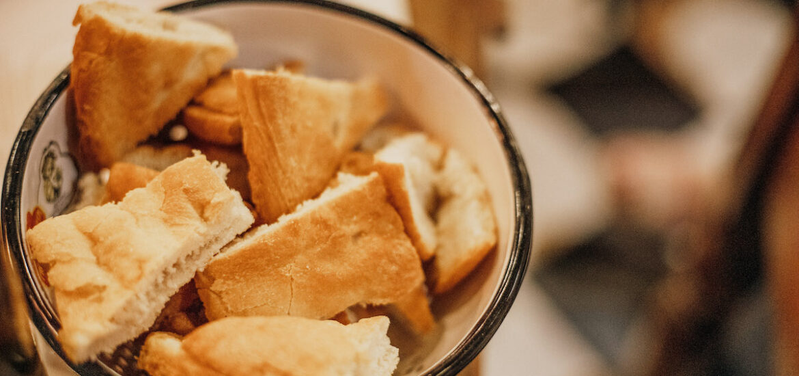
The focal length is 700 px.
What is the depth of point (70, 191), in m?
0.260
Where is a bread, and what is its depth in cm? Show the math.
Position in the image: (316, 259)
Edges: (200, 294), (403, 232)
Span in pixels = √((403 − 200)² + (294 − 232)²) = 212 px
True span ≈ 7.5 cm
Distance from the camera = focal length × true span / span in pixels = 700 × 7.5 / 212 = 24.8 cm
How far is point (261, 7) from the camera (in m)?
0.307
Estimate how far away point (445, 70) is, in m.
0.299
